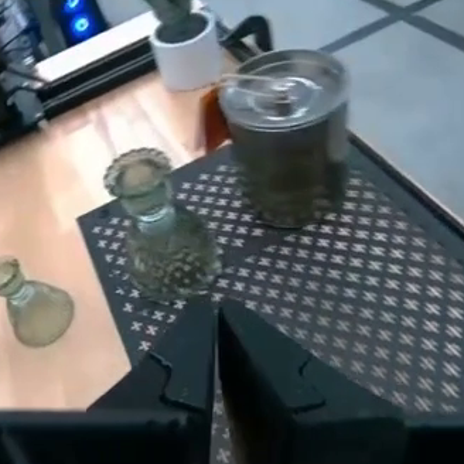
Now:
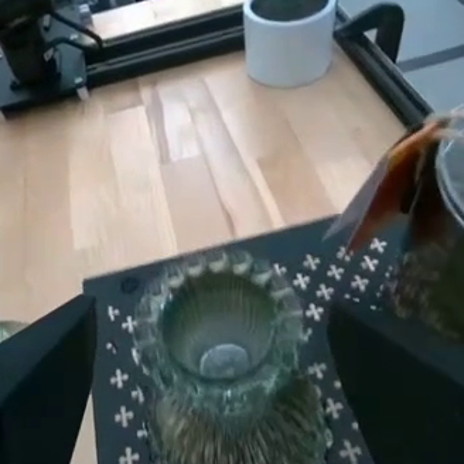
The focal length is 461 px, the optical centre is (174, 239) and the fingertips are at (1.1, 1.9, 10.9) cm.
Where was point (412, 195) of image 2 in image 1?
[226, 124]
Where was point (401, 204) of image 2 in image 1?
[226, 133]
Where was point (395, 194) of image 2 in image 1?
[215, 119]
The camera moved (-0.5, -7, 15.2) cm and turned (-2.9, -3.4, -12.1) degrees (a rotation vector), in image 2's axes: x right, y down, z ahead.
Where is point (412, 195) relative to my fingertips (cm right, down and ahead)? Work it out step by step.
Same point in image 1: (226, 124)
Lens distortion: small
Without the rotation = (226, 124) rotated by (2.9, 3.4, 12.1) degrees = (281, 115)
Parallax in x = 281 - 412 = -131 px
Pixels from centre = 281 - 174 = 107 px
Depth = (focal length * move right - pixels from centre * move ahead) / parallax = (461 * (-0.5) - 107 * 15.2) / (-131) = (-230.5 - 1626.4) / (-131) = -1856.9 / (-131) = 14.2 cm
Right of the camera = (x - centre x) * depth / focal length = (412 - 174) * 14.2 / 461 = 7.3 cm
Down from the camera = (y - centre y) * depth / focal length = (195 - 239) * 14.2 / 461 = -1.4 cm
Offset = (right, down, depth) - fingertips = (7.3, -1.4, 14.2) - (1.1, 1.9, 10.9) = (6.2, -3.3, 3.3) cm
Would the fingertips close on that exact spot? no
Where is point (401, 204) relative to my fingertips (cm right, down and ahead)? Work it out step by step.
Same point in image 1: (226, 133)
Lens distortion: small
Without the rotation = (226, 133) rotated by (2.9, 3.4, 12.1) degrees = (279, 124)
Parallax in x = 279 - 401 = -122 px
Pixels from centre = 279 - 174 = 105 px
Depth = (focal length * move right - pixels from centre * move ahead) / parallax = (461 * (-0.5) - 105 * 15.2) / (-122) = (-230.5 - 1596) / (-122) = -1826.5 / (-122) = 15.0 cm
Right of the camera = (x - centre x) * depth / focal length = (401 - 174) * 15.0 / 461 = 7.4 cm
Down from the camera = (y - centre y) * depth / focal length = (204 - 239) * 15.0 / 461 = -1.1 cm
Offset = (right, down, depth) - fingertips = (7.4, -1.1, 15.0) - (1.1, 1.9, 10.9) = (6.3, -3.0, 4.1) cm
Would the fingertips close on that exact spot? no
